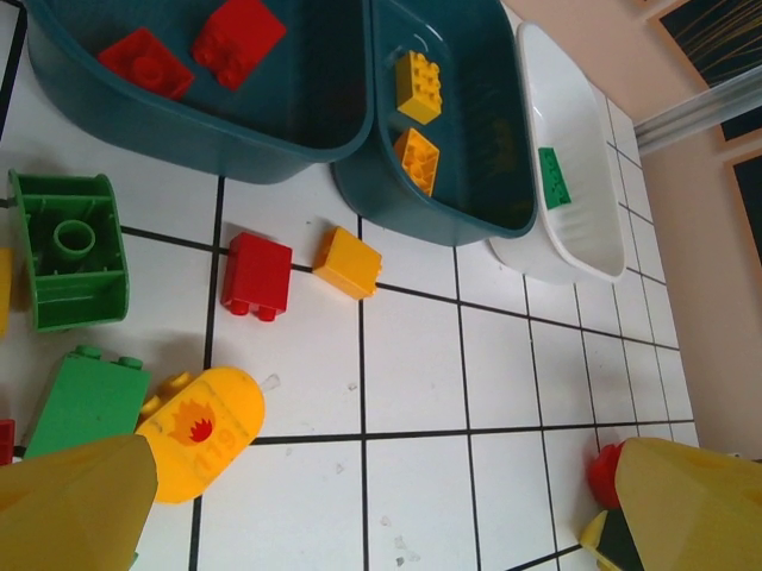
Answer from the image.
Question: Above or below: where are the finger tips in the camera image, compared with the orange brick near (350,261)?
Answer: below

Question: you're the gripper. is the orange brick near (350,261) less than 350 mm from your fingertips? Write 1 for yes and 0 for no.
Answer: 1

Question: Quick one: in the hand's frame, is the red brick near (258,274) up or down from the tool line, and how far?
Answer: down 33 mm

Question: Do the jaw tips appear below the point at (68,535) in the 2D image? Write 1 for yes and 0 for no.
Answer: 0

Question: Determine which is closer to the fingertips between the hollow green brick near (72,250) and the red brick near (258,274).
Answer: hollow green brick

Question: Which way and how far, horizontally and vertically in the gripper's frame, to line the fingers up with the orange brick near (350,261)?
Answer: left 20 mm; down 44 mm

